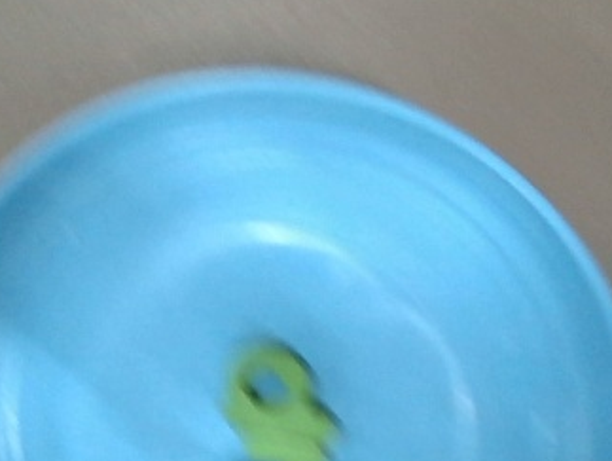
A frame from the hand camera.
What distance separates the green letter at pixel 281,414 from the camera (mm)? Tell me briefly. About 205 millimetres from the camera.
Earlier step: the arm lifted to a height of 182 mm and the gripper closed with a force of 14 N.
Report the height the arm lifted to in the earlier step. 182 mm
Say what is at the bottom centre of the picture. It is a small green item with a hole in it, possibly a toy letter.
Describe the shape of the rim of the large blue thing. The rim is rounded, like part of a circle.
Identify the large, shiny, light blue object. It is a blue bowl or dish.
